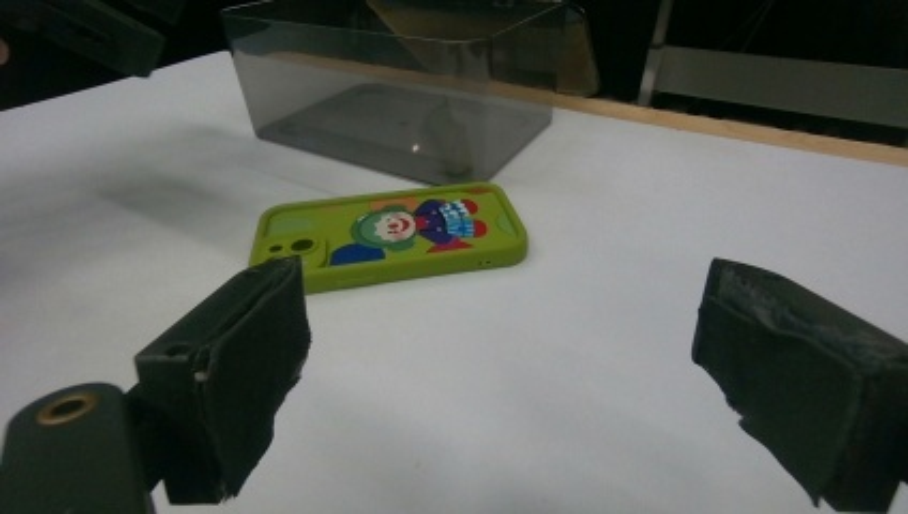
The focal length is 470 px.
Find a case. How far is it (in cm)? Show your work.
Location: (380, 238)
Endpoints: (250, 254), (520, 222)
Size in pixels = √((520 - 250)² + (254 - 222)²) = 272 px
True size ≈ 15.0 cm
Depth = focal length × true size / size in pixels = 470 × 15.0 / 272 = 25.9 cm
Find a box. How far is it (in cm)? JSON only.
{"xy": [401, 86], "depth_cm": 29.2}
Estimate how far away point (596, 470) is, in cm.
16.4
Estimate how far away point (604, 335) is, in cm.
21.4
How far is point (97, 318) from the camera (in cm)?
23.0
